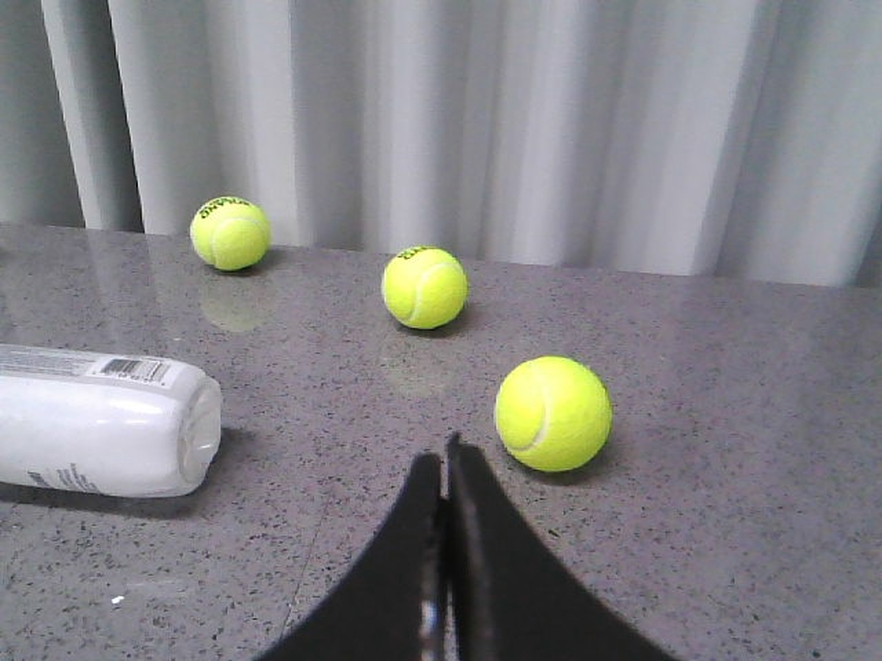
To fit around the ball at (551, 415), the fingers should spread 7 cm.
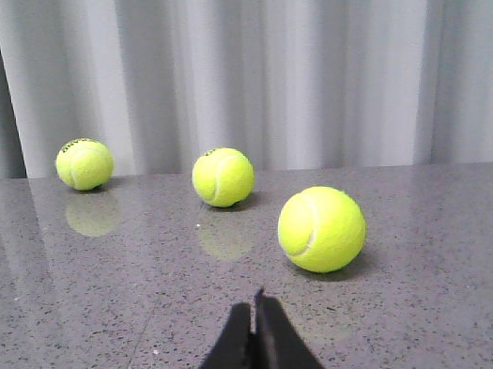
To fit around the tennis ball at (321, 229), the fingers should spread 7 cm.
